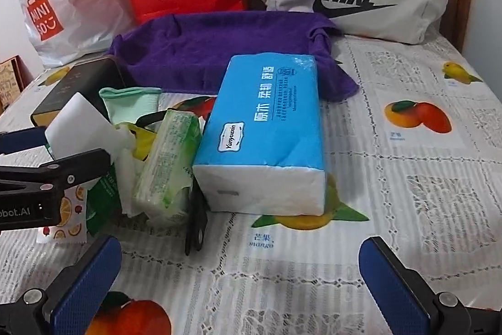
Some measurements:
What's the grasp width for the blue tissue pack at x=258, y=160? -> The physical width of the blue tissue pack at x=258, y=160 comes out to 8.3 cm.
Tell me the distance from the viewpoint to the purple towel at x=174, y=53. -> The camera's distance to the purple towel at x=174, y=53 comes out to 43.2 cm.
